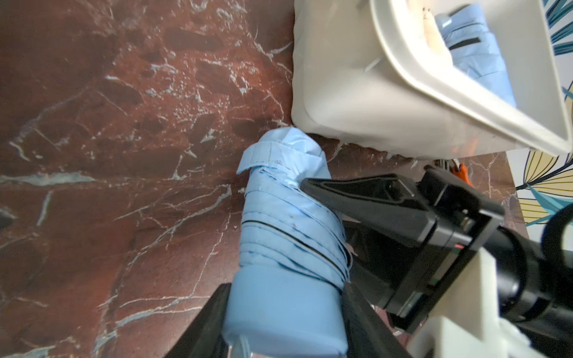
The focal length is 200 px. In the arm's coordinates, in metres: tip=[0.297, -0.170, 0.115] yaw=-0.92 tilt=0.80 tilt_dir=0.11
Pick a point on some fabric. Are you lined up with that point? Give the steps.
Fabric: at (288, 217)
Going straight down, the gripper lands at: (286, 291)
Error right in the picture ≈ 0.009 m
Error up in the picture ≈ 0.033 m
Picture right, in the arm's axes = (cos(yaw), sin(yaw)) = (cos(-0.92), sin(-0.92)) = (0.606, -0.796)
Picture up, in the arm's axes = (-sin(yaw), cos(yaw)) = (0.796, 0.606)
Move = error right × picture right + error up × picture up = 0.009 × (0.606, -0.796) + 0.033 × (0.796, 0.606) = (0.032, 0.013) m
New position = tip + move = (0.297, -0.170) + (0.032, 0.013) = (0.329, -0.157) m
Distance to move = √(0.032² + 0.013²) = 0.035 m
Lined up (within 0.02 m)? 0.035 ≥ 0.02, so no
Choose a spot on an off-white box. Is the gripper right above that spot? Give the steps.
Off-white box: at (403, 78)
Going straight down, the gripper lands at: (286, 291)
Error right in the picture ≈ 0.047 m
Error up in the picture ≈ 0.098 m
Picture right, in the arm's axes = (cos(yaw), sin(yaw)) = (cos(-0.92), sin(-0.92)) = (0.606, -0.796)
Picture up, in the arm's axes = (-sin(yaw), cos(yaw)) = (0.796, 0.606)
Move = error right × picture right + error up × picture up = 0.047 × (0.606, -0.796) + 0.098 × (0.796, 0.606) = (0.106, 0.022) m
New position = tip + move = (0.297, -0.170) + (0.106, 0.022) = (0.403, -0.148) m
Distance to move = √(0.106² + 0.022²) = 0.108 m
Lined up (within 0.02 m)? 0.108 ≥ 0.02, so no
